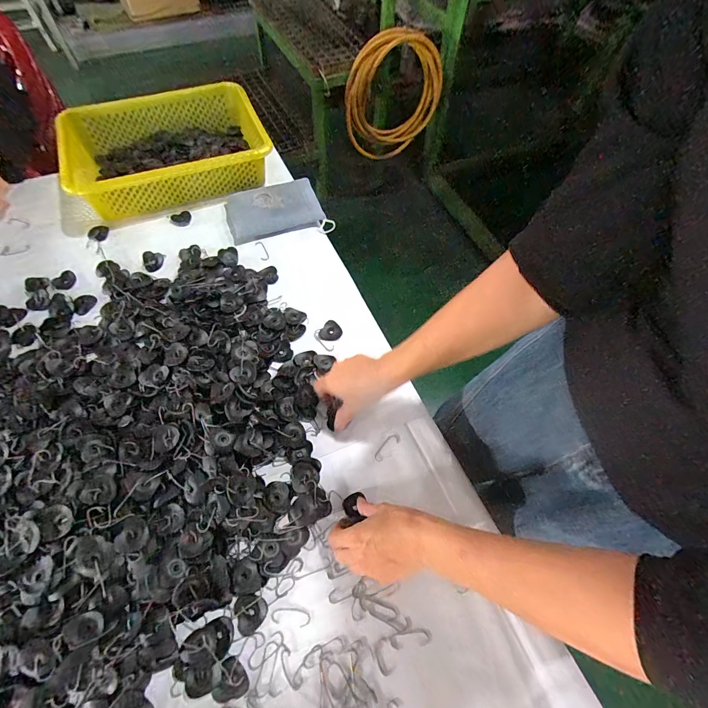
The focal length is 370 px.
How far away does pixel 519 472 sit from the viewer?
45.2 cm

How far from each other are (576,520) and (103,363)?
621 mm

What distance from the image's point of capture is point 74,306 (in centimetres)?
58.1

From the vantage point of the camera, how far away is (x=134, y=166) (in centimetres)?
73.8

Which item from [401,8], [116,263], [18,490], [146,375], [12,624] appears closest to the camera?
[12,624]

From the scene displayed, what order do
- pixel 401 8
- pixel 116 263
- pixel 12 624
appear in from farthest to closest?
pixel 401 8, pixel 116 263, pixel 12 624

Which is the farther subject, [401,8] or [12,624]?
[401,8]

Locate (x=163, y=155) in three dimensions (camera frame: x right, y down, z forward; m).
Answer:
(-0.383, -0.400, 0.738)

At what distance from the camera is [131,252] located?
0.639 meters

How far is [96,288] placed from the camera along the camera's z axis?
0.597m

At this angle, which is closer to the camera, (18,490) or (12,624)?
(12,624)

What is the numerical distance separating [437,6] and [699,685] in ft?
5.701

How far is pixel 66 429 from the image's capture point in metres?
0.462

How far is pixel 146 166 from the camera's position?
2.436 feet

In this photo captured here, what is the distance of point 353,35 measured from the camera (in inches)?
63.21

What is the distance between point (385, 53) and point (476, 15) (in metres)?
0.384

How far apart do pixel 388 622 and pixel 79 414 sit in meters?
0.460

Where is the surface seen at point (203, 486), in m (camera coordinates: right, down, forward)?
(-0.180, 0.159, 0.439)

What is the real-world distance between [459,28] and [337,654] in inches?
70.62

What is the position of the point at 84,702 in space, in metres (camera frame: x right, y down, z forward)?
(-0.260, 0.336, 0.352)

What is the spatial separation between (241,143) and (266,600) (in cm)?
85.5

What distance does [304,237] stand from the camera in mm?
688

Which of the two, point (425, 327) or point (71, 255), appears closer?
point (425, 327)
